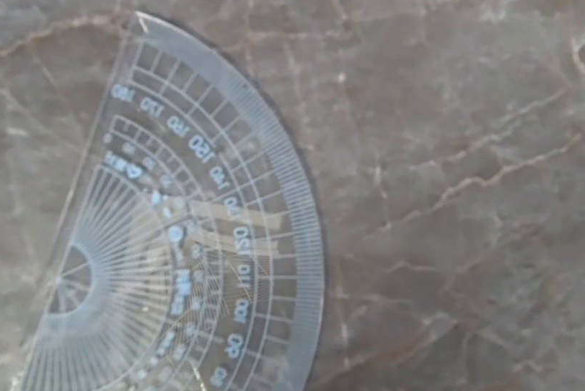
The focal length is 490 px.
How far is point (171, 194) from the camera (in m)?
0.102
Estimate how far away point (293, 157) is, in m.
0.102
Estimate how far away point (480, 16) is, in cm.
10.4
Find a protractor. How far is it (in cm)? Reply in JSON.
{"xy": [182, 290], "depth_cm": 10.1}
